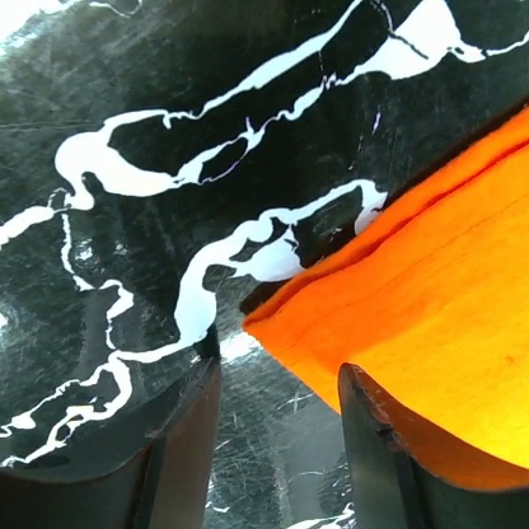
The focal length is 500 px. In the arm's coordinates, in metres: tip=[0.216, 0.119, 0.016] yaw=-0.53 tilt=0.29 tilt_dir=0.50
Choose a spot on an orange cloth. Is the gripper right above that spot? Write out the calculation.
Orange cloth: at (514, 299)
Spot straight below the gripper: (276, 361)
Gap right in the image ≈ 0.075 m
Gap up in the image ≈ 0.017 m
Image right, in the arm's axes = (cos(yaw), sin(yaw)) = (cos(-0.53), sin(-0.53)) = (0.863, -0.506)
Image up, in the arm's axes = (-sin(yaw), cos(yaw)) = (0.506, 0.863)
Move = gap right × image right + gap up × image up = 0.075 × (0.863, -0.506) + 0.017 × (0.506, 0.863) = (0.073, -0.023) m
Target = tip + move = (0.216, 0.119) + (0.073, -0.023) = (0.289, 0.096) m
Length of the move = √(0.073² + (-0.023)²) = 0.077 m
Lined up (within 0.02 m)? 0.077 ≥ 0.02, so no
